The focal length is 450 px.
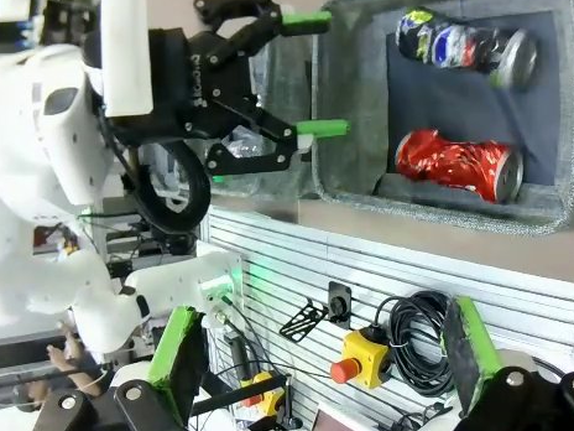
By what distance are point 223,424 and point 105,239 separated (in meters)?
1.511

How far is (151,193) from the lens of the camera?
33.9 cm

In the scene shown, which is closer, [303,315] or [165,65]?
[165,65]

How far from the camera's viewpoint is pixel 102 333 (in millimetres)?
928

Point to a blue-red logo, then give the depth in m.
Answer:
(466,46), 0.355 m

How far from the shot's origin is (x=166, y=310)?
104.7 cm

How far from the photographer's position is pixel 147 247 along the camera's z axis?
8.443 feet

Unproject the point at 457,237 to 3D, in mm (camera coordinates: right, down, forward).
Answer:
(180, 24, 455)

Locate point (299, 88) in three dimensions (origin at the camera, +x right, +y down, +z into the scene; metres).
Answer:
(0.015, -0.157, 0.542)

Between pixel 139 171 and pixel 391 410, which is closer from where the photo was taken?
pixel 139 171

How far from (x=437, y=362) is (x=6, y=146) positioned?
619mm

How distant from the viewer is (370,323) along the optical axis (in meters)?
0.764

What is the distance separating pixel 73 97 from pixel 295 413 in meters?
0.908

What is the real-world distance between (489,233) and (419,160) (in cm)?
10.4

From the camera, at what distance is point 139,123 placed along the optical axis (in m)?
0.294

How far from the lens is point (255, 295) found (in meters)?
1.047

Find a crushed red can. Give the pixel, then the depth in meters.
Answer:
[457, 164], 0.387 meters

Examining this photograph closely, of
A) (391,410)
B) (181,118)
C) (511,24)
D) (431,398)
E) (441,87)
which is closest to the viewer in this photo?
(181,118)

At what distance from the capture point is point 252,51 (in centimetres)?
32.1
